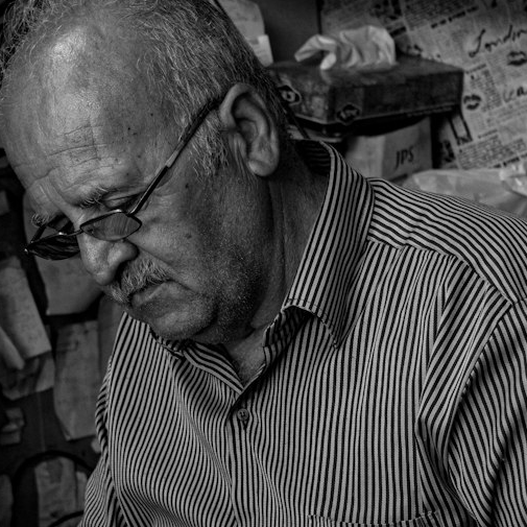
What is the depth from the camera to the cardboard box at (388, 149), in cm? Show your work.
Edges: (346, 159), (431, 137)
Actual span across the line of sight ≈ 18.8 cm
Span in pixels = sqrt((431 - 346)^2 + (159 - 137)^2) = 88 px
Focal length ≈ 1320 px
Depth = focal length * actual span / span in pixels = 1320 * 18.8 / 88 = 282.0 cm
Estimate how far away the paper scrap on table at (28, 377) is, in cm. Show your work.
Edges: (2, 390), (55, 369)
Actual span across the line of sight ≈ 12.4 cm
Span in pixels = sqrt((55 - 2)^2 + (390 - 369)^2) = 57 px
Depth = focal length * actual span / span in pixels = 1320 * 12.4 / 57 = 287.2 cm
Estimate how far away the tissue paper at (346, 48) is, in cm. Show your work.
Edges: (294, 55), (395, 47)
Actual span across the line of sight ≈ 22.3 cm
Span in pixels = sqrt((395 - 294)^2 + (55 - 47)^2) = 101 px
Depth = focal length * actual span / span in pixels = 1320 * 22.3 / 101 = 291.4 cm
